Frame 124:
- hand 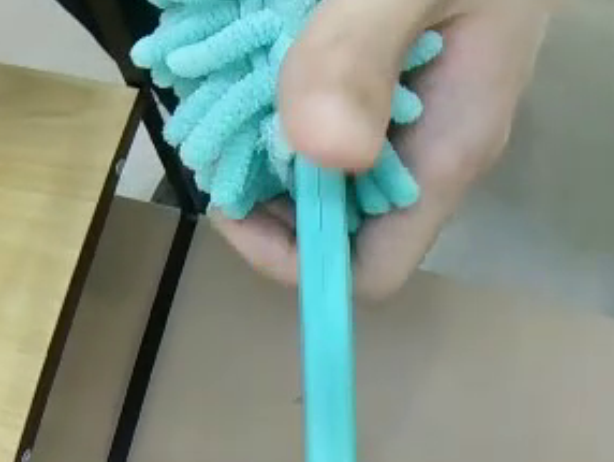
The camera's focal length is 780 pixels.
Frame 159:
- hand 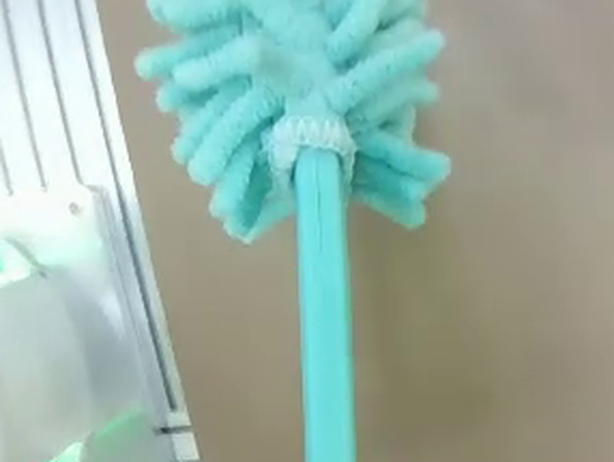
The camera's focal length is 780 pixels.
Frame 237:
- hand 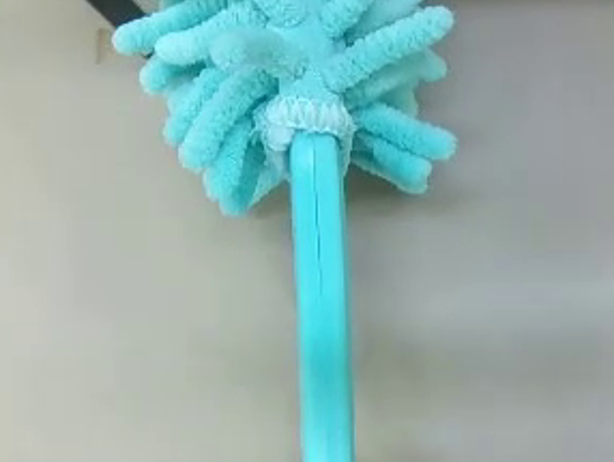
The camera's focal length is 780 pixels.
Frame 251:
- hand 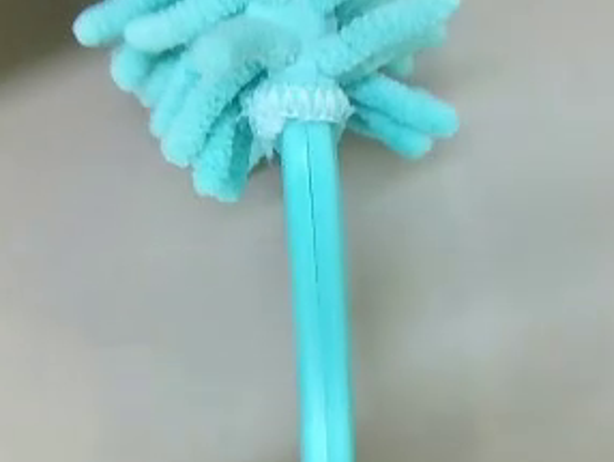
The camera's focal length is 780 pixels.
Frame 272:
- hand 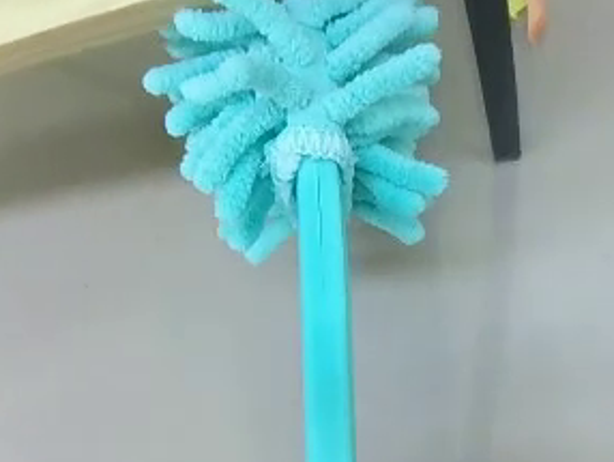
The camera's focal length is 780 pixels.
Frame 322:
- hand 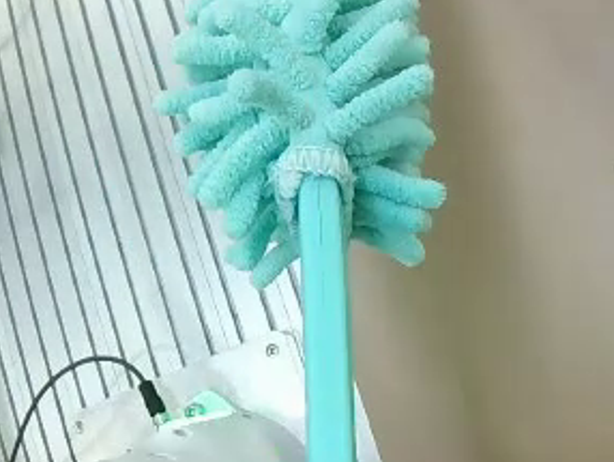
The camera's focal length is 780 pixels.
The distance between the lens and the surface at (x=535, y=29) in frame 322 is 41.2 cm.
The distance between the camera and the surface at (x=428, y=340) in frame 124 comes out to 44.3 cm.
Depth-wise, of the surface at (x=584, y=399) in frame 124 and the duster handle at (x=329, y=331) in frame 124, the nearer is the duster handle at (x=329, y=331) in frame 124.
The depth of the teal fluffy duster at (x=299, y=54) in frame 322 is 16.8 cm.
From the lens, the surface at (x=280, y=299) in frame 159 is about 39.1 cm away.
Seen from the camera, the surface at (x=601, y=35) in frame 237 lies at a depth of 21.1 cm.
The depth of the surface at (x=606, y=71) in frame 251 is 18.8 cm.
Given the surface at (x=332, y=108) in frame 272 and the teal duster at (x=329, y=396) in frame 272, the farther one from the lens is the surface at (x=332, y=108) in frame 272.
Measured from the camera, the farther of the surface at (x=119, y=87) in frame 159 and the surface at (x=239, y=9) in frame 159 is the surface at (x=119, y=87) in frame 159.
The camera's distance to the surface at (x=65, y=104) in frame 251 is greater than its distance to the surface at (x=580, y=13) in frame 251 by 2.9 cm.
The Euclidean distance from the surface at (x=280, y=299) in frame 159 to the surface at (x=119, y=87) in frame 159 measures 13.8 cm.
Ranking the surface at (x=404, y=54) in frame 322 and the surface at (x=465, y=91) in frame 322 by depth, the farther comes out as the surface at (x=465, y=91) in frame 322.
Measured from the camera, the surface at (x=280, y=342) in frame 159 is 39.5 cm away.
